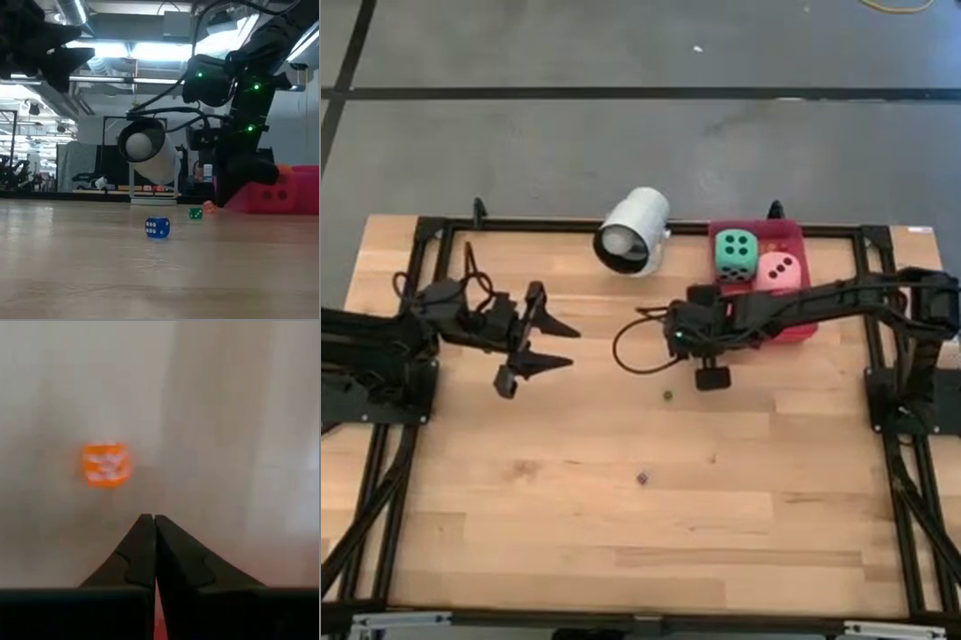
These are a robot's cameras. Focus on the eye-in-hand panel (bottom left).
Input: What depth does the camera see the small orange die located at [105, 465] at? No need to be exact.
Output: Depth: 4 in.
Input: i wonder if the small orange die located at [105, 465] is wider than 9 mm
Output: yep
